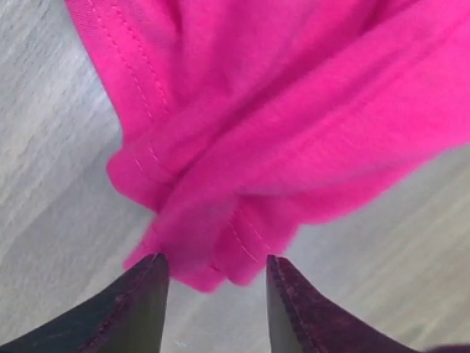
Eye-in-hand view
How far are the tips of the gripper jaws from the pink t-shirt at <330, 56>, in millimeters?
73 millimeters.

